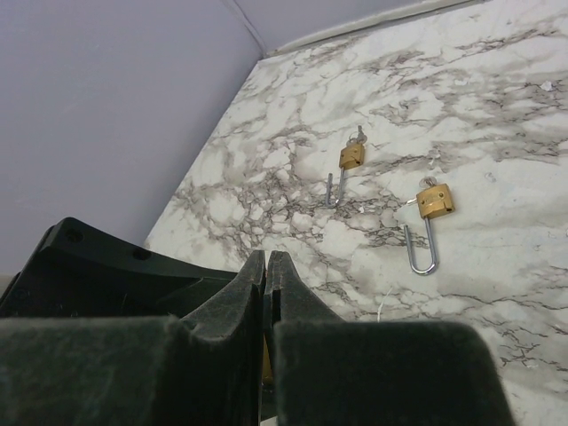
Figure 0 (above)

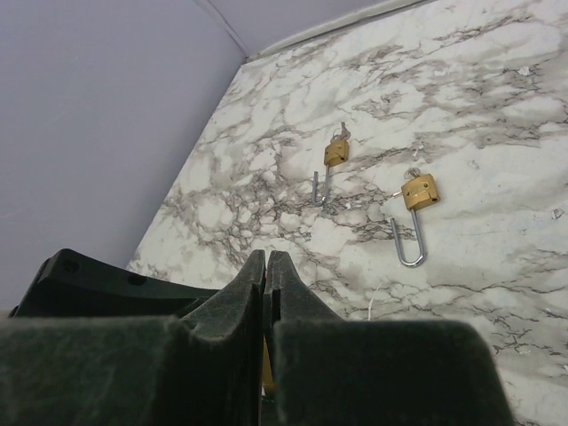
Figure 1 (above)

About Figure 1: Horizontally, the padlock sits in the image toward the right.
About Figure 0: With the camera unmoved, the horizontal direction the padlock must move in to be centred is left.
